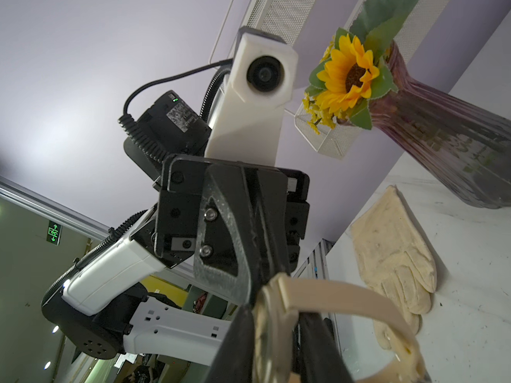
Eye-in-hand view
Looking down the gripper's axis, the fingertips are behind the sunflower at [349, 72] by 22.2 cm.
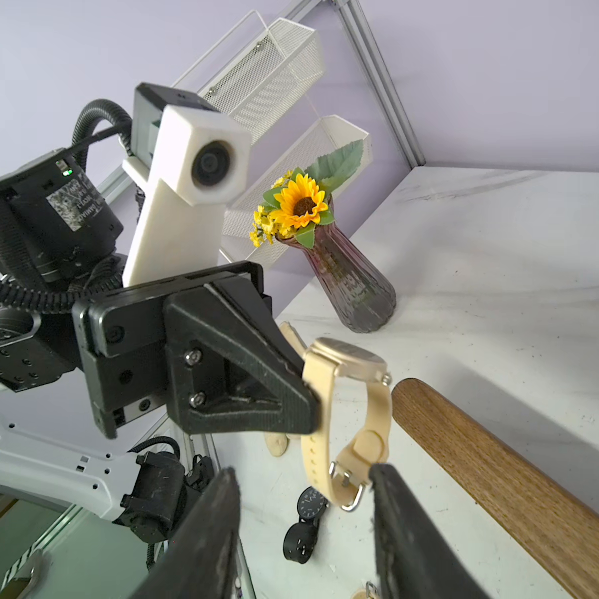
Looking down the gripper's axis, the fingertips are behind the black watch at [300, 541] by 16.9 cm.
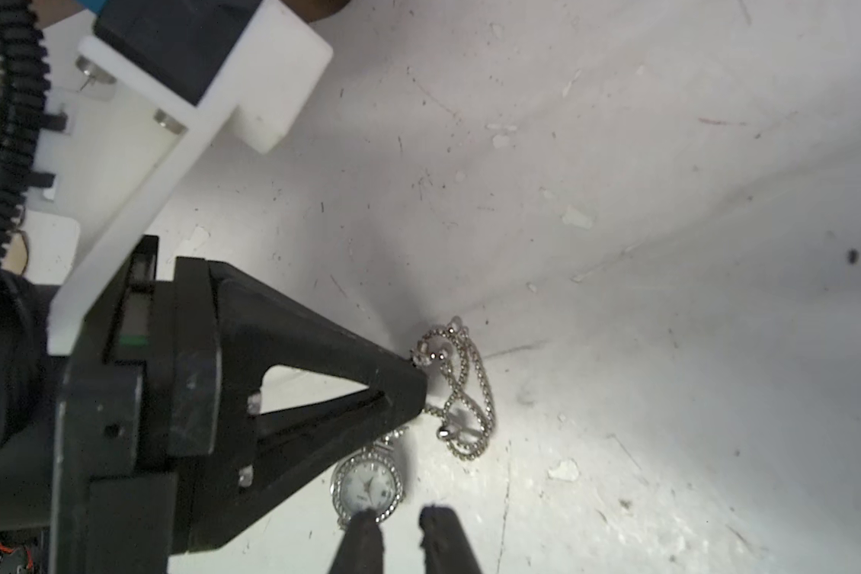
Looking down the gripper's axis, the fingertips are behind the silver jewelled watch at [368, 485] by 8.0 cm.
